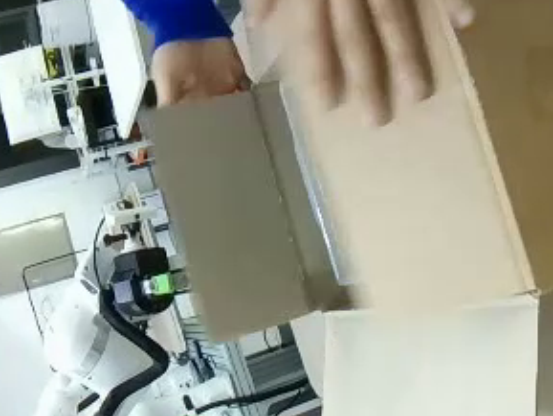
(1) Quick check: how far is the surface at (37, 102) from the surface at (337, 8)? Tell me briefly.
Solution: Around 522.7 centimetres, point to point.
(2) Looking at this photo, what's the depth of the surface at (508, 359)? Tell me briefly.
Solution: That's 39.0 centimetres.
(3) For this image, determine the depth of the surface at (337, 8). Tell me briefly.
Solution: It's about 38.4 centimetres away.
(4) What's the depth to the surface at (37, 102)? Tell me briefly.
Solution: Approximately 519.2 centimetres.
